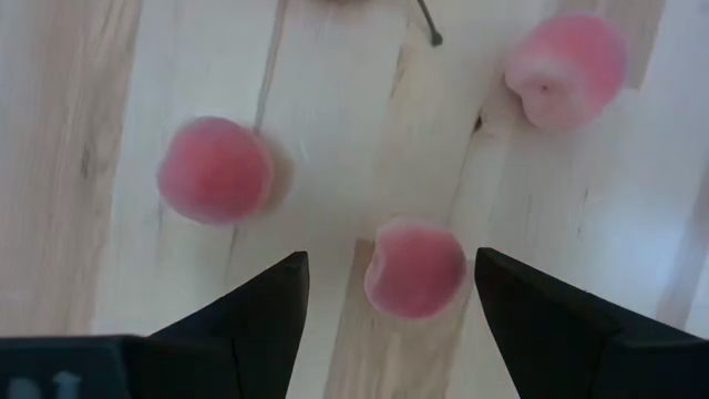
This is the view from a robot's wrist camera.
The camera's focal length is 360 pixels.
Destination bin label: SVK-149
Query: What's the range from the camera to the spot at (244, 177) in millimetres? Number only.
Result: 105
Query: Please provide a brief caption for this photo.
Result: Gripper above pink fruit-like objects on a wooden surface
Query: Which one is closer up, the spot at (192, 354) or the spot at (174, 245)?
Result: spot at (192, 354)
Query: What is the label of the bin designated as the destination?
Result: The destination bin is labelled SVK-149.
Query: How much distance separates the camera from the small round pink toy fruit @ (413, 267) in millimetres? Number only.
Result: 108
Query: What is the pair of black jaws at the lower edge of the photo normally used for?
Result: They are normally used for grasping and holding objects.
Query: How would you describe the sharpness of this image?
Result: The image is somewhat soft and blurry, with little fine detail visible.
